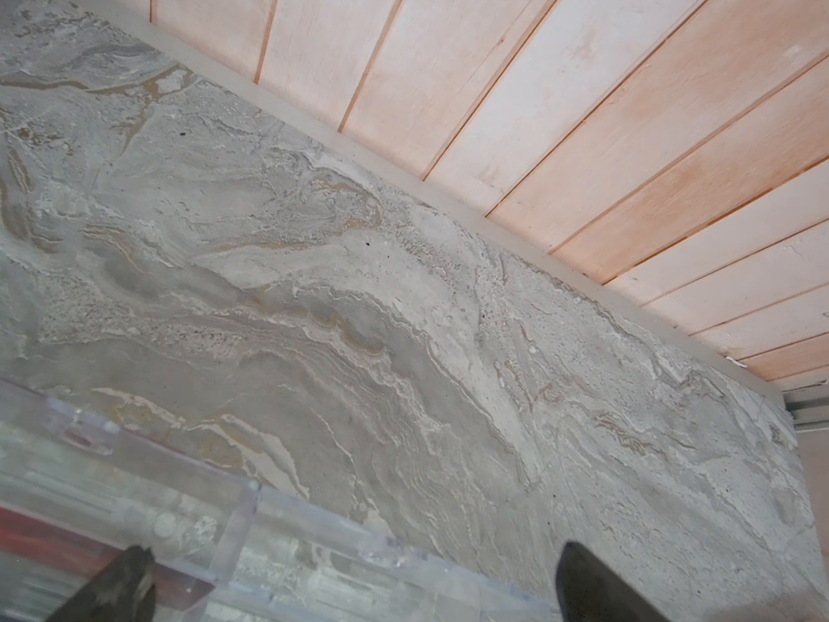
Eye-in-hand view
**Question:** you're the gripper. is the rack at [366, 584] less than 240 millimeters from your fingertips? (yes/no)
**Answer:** yes

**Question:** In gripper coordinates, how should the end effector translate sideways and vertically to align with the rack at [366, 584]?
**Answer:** right: 3 millimeters, then down: 112 millimeters

